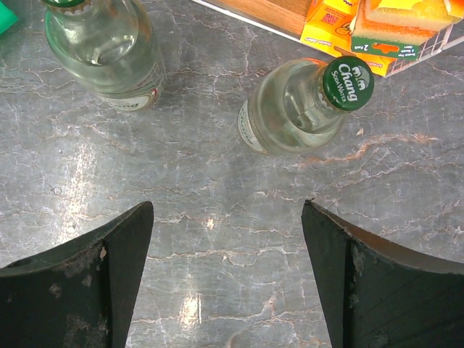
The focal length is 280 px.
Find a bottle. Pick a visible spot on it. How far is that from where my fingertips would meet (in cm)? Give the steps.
Where the fingertips would meet: pixel (226, 209), depth ≈ 14.9 cm
Bottle: pixel (104, 41), depth ≈ 15.0 cm
Ahead = object depth − fingertip depth = 15.0 − 14.9 = 0.1 cm
Right of the fingertips ≈ -6.5 cm
Down from the fingertips ≈ -8.9 cm
Straight-line distance = √(ahead² + right² + down²) = √(0.1² + (-6.5)² + (-8.9)²) = 11.0 cm
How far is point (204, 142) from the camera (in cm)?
29.5
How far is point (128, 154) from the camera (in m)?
0.284
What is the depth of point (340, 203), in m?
0.320
